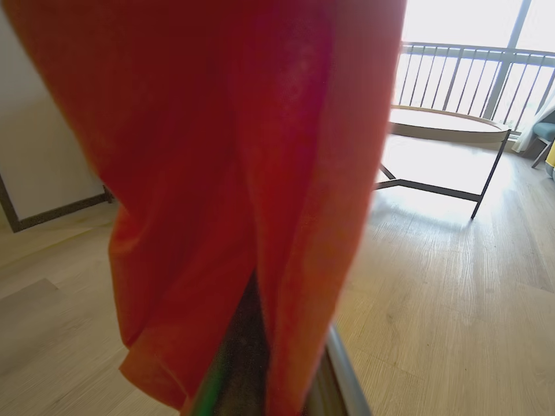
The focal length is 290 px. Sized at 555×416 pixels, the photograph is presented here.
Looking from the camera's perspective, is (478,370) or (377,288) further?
(377,288)

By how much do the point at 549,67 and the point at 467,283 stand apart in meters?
2.773

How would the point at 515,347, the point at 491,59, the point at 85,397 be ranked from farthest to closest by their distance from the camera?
the point at 491,59, the point at 515,347, the point at 85,397

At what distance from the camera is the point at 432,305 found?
33.71 inches

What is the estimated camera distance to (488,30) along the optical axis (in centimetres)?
249.6

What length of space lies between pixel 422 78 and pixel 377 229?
2.366m

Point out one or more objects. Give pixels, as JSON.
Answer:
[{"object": "garment", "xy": [210, 162]}]

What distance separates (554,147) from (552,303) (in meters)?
1.752

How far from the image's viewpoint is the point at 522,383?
63.9 centimetres

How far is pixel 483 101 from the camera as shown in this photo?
8.999 feet

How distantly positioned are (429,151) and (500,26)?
53.01 inches

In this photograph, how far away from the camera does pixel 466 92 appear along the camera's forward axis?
9.067 ft

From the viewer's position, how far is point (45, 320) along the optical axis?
0.756 metres

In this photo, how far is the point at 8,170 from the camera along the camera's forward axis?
1.026 meters

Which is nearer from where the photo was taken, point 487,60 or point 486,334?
point 486,334

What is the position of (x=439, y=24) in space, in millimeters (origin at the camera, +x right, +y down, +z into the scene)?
(1543, -1755, 2646)

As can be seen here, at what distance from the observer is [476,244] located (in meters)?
1.168

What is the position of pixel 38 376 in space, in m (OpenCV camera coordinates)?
(-0.537, 0.379, 0.618)
